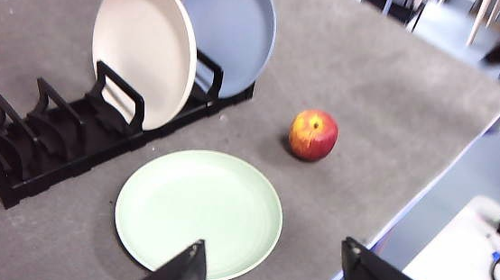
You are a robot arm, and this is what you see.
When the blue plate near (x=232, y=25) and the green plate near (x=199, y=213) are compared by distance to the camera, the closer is the green plate.
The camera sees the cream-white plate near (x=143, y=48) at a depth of 58.6 cm.
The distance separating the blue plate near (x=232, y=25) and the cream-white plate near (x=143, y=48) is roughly 15.1 cm.
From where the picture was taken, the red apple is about 59.5 cm away.
